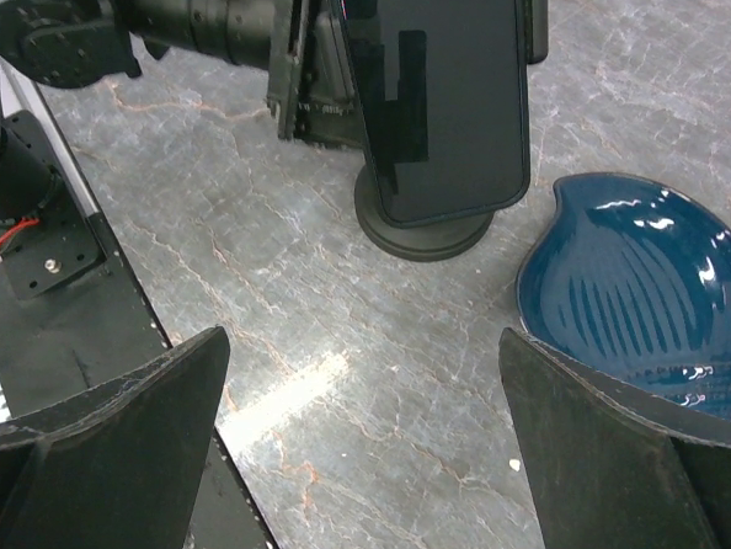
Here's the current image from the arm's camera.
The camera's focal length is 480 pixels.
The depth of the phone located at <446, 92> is 204 millimetres.
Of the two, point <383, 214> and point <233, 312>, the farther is point <233, 312>.
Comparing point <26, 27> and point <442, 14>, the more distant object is point <26, 27>.
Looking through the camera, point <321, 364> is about 340 millimetres away.
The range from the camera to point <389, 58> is 197 millimetres.
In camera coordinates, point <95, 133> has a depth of 447 millimetres.
